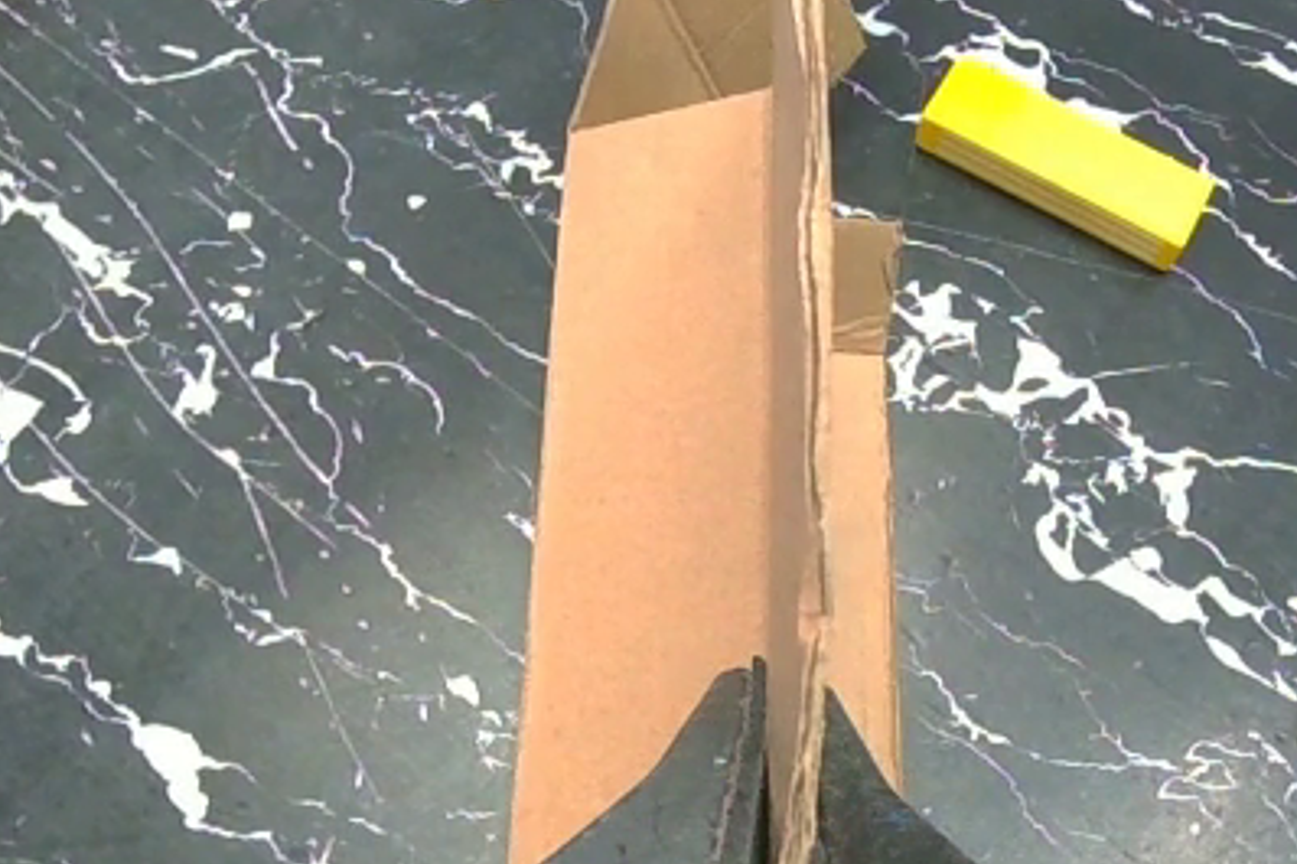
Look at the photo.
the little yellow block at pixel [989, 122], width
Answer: The physical width of the little yellow block at pixel [989, 122] comes out to 3.2 cm.
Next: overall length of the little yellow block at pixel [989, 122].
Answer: The estimate for the length of the little yellow block at pixel [989, 122] is 8.8 cm.
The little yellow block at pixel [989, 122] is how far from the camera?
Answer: Relative to the camera, the little yellow block at pixel [989, 122] sits at a depth of 38.3 cm.
